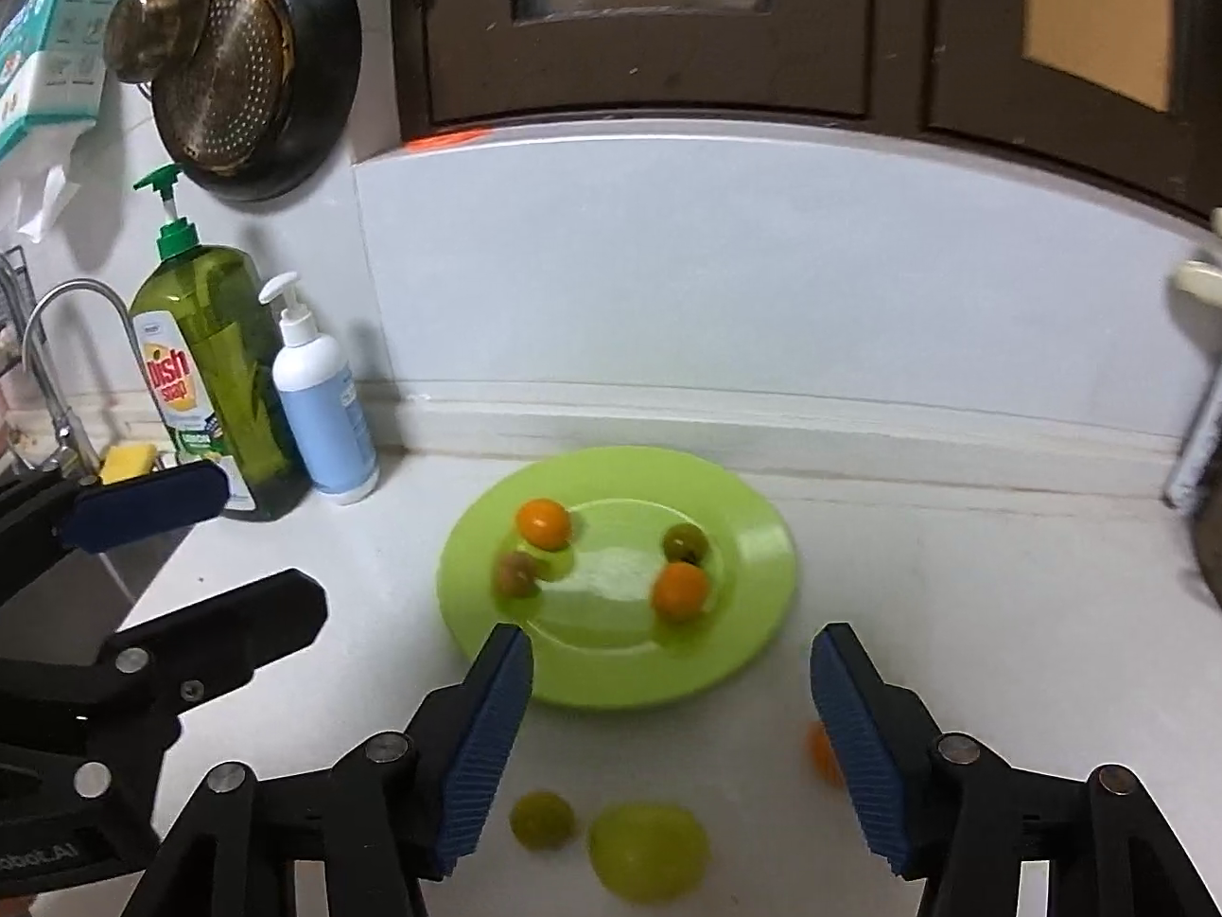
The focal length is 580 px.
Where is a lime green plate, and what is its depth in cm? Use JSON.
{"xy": [758, 610], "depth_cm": 32.6}
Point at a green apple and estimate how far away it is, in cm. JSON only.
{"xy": [650, 850], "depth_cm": 19.4}
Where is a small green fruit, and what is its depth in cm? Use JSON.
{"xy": [542, 819], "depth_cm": 22.1}
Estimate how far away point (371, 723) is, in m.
0.275
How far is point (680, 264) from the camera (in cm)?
37.7
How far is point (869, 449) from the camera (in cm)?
43.2
